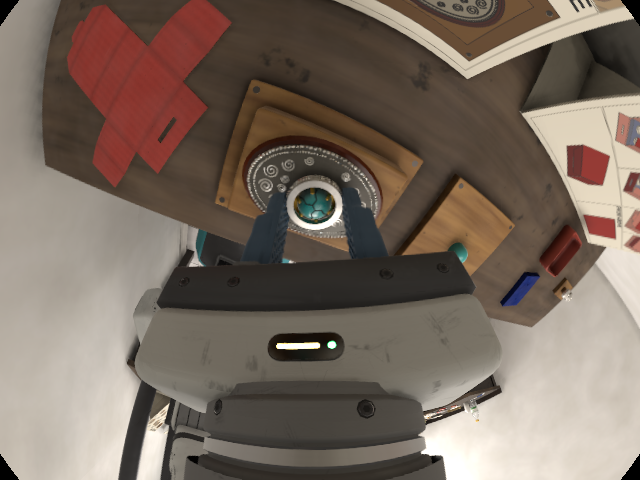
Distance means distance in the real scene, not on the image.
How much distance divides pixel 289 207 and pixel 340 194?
3.5cm

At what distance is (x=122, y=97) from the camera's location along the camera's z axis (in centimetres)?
13.8

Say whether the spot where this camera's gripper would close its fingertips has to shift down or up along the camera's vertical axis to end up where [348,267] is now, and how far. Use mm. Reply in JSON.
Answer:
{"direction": "down", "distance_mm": 36}

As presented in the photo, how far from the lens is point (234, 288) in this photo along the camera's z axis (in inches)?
2.79

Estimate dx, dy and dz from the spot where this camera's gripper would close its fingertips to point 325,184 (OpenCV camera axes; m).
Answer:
(0.007, -0.009, -0.016)

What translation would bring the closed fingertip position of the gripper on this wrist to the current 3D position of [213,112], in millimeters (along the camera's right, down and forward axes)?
(-89, -84, 4)

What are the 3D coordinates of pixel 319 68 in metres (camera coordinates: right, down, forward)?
(0.000, -0.135, 0.148)

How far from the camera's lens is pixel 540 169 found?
7.42 inches

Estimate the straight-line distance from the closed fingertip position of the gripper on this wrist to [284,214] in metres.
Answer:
0.028

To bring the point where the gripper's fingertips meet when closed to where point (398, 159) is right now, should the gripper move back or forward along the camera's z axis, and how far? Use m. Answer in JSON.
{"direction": "forward", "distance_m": 0.023}

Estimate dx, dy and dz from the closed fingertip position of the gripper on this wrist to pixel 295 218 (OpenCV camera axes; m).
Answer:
(-0.013, 0.012, -0.001)

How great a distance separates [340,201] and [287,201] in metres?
0.035

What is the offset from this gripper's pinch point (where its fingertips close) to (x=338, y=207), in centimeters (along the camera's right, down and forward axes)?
(1.6, 0.5, -0.6)

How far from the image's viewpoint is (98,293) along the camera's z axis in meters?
0.434

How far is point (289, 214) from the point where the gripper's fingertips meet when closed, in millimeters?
20

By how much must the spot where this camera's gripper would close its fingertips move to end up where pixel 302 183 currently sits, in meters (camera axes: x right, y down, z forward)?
(-0.008, -0.009, -0.017)

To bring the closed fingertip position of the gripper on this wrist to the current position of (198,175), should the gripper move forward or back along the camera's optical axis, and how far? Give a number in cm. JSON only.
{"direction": "forward", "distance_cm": 3.9}

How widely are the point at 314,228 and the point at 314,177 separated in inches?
1.50

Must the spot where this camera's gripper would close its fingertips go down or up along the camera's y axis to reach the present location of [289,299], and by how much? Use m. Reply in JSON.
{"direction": "down", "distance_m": 0.044}

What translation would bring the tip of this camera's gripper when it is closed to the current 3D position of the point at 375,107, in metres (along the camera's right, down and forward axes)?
(0.050, -0.084, 0.006)
